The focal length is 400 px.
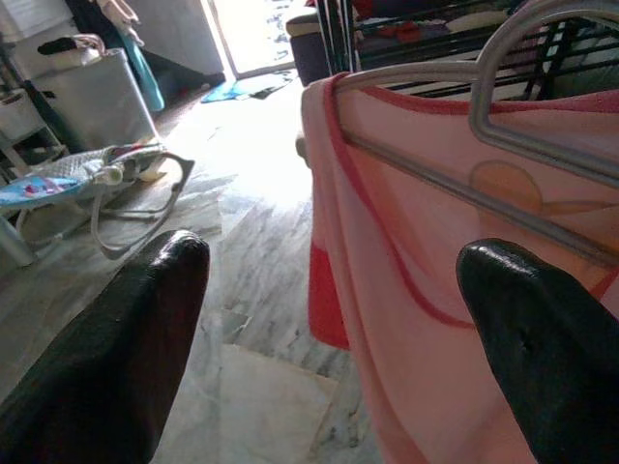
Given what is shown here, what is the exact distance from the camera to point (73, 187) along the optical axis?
1.329 metres

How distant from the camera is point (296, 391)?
0.889 m

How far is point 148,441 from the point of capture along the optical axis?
0.225ft

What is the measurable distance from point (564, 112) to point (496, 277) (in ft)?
0.326

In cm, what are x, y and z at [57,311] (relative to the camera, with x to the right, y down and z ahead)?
(-84.3, 26.8, 129.4)

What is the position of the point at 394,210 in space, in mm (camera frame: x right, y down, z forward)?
(46, -11, 226)

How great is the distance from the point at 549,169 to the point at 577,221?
2.3 centimetres

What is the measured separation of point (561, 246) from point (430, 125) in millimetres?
77

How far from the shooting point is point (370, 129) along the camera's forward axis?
0.721 feet

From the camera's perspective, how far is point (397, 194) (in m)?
0.222

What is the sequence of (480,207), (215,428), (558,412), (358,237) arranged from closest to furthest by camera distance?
(558,412)
(480,207)
(358,237)
(215,428)

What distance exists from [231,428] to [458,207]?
2.736ft

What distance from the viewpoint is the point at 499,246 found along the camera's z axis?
0.091 metres

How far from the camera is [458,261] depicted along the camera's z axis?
103mm

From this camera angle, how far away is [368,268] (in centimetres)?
22.8

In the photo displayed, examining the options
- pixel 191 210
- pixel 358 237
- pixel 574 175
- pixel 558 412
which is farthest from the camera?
pixel 191 210

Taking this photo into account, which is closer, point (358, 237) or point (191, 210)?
point (358, 237)

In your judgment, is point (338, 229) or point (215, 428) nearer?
point (338, 229)

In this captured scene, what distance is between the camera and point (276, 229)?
137.7cm

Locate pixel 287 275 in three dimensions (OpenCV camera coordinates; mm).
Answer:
(-78, 136, 1184)

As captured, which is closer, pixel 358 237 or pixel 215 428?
pixel 358 237

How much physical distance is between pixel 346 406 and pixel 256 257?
58.4cm

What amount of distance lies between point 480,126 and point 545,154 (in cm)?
2.8
